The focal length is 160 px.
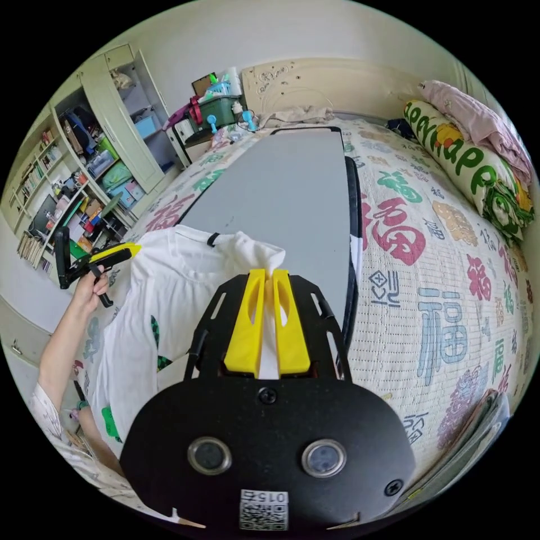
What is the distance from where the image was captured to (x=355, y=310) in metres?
0.42

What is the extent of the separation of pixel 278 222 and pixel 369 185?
1.915 ft

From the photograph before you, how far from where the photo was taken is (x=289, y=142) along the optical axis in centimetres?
117.1

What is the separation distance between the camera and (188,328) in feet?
1.59

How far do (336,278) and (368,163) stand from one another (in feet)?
3.18

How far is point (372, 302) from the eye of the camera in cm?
42.8

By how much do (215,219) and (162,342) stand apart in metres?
0.61

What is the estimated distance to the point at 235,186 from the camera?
34.95 inches

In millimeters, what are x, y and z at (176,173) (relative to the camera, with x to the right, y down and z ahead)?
(-2812, -3072, 3740)

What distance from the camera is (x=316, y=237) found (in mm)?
557

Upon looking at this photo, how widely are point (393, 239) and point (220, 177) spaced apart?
1167 mm

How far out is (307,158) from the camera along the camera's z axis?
0.91m

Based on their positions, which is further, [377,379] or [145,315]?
[145,315]

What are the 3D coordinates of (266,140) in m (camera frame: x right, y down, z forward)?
(-0.039, -1.425, 1.336)

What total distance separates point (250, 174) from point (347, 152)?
78.0cm

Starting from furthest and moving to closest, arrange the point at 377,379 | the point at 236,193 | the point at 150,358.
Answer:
the point at 236,193
the point at 150,358
the point at 377,379

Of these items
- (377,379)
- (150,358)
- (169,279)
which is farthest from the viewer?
(169,279)

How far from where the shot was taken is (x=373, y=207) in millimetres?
607

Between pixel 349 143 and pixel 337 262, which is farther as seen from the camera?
pixel 349 143

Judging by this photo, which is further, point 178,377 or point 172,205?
point 172,205

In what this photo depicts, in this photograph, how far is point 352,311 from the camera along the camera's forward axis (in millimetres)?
423

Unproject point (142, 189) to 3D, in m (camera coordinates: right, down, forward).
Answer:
(-3.471, -2.328, 3.123)

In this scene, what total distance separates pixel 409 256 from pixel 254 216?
668mm
